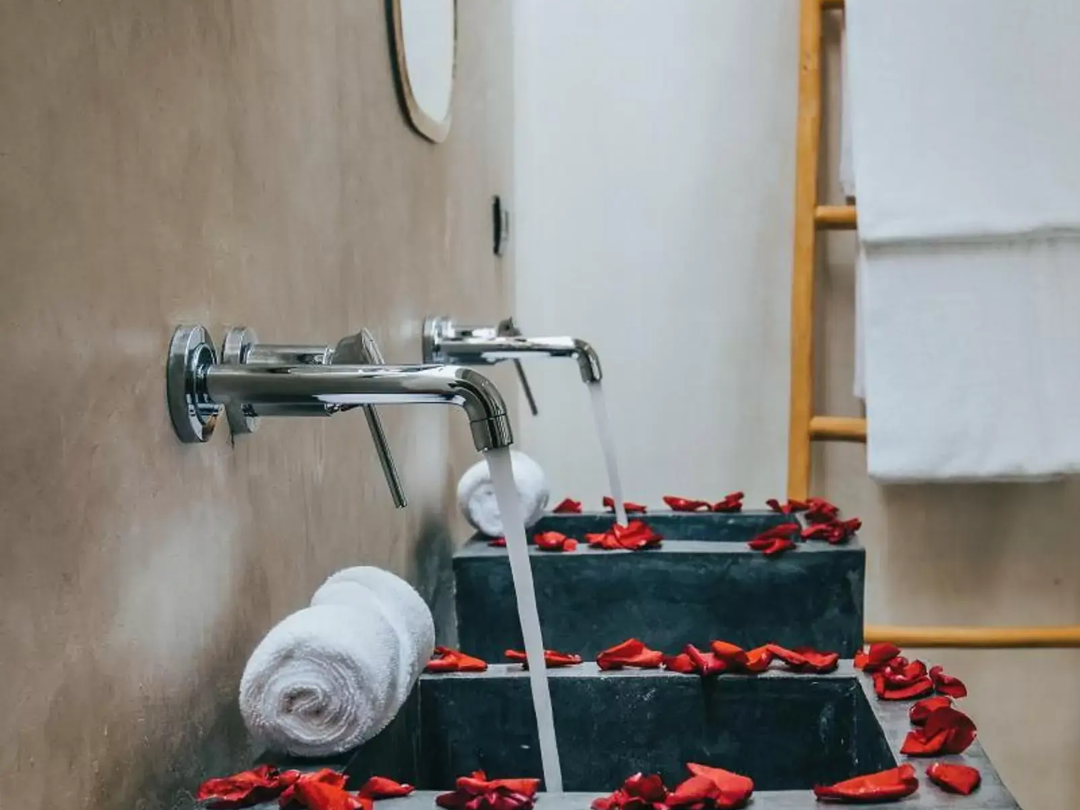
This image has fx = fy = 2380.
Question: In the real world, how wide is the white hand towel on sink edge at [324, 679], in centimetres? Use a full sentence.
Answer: To grasp the white hand towel on sink edge at [324, 679], the gripper must open about 11.2 centimetres.

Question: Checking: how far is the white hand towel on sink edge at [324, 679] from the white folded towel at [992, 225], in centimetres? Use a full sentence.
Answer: Measured in 3D, the distance from the white hand towel on sink edge at [324, 679] to the white folded towel at [992, 225] is 169.2 centimetres.

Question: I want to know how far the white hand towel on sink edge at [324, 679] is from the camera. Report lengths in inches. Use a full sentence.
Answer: The white hand towel on sink edge at [324, 679] has a depth from the camera of 72.1 inches.

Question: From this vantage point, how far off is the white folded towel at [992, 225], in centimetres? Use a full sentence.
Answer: In camera coordinates, the white folded towel at [992, 225] has a depth of 327.9 centimetres.

